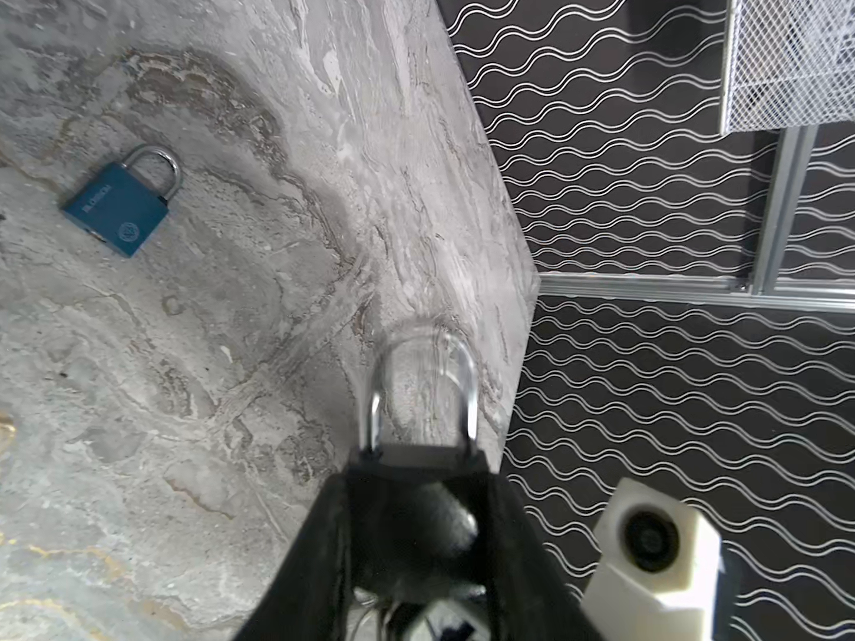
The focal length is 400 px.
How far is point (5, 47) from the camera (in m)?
0.187
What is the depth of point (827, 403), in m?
0.594
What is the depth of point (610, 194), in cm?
70.4
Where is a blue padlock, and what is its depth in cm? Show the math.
Position in the image: (118, 209)
Edges: (93, 235), (167, 149)
Size in pixels = √((167 − 93)² + (235 − 149)²) = 113 px
Real size ≈ 6.3 cm
Depth = focal length × real size / size in pixels = 400 × 6.3 / 113 = 22.3 cm
